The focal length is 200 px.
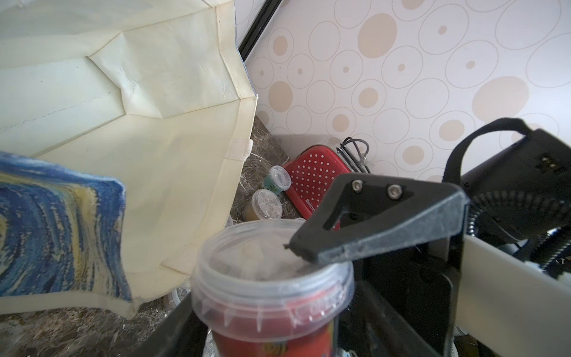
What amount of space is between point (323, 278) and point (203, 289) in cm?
4.1

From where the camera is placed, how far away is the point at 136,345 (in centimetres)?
24.4

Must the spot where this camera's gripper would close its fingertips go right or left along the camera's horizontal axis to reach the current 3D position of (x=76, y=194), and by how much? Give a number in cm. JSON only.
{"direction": "left", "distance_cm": 12.4}

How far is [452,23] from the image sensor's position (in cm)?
51.2

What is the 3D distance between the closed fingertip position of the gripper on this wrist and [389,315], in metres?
0.045

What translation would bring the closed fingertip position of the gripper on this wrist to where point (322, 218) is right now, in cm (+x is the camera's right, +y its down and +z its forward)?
(1.9, -3.2, 0.2)

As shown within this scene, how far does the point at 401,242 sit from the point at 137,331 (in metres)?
0.326

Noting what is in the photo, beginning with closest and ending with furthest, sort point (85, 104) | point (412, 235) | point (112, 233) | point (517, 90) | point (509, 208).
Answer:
point (412, 235)
point (112, 233)
point (509, 208)
point (85, 104)
point (517, 90)

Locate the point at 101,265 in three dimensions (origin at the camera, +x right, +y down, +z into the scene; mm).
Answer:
(-112, 51, 123)

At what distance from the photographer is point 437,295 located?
4.09 inches

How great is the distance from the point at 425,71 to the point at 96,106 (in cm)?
78.0

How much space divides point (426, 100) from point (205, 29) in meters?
0.605

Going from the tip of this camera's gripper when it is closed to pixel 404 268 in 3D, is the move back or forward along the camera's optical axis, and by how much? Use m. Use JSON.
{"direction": "forward", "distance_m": 0.024}

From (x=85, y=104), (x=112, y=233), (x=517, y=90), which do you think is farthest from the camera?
(x=517, y=90)

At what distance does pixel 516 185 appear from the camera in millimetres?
134

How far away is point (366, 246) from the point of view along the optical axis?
0.256ft

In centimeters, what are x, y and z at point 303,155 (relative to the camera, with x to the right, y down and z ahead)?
(5.7, -6.0, 55.5)

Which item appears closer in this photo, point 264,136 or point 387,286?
point 387,286

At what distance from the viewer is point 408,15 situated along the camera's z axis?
0.544 m

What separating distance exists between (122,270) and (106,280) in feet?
0.065

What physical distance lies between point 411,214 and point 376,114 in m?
0.651

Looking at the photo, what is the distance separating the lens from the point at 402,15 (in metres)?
0.550

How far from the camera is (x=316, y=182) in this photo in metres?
0.553

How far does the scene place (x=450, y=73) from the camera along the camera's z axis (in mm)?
543

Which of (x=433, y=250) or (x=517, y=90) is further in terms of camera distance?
(x=517, y=90)

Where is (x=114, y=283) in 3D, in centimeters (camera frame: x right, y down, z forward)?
(-10.2, 6.0, 12.0)

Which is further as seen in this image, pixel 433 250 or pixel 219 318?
pixel 433 250
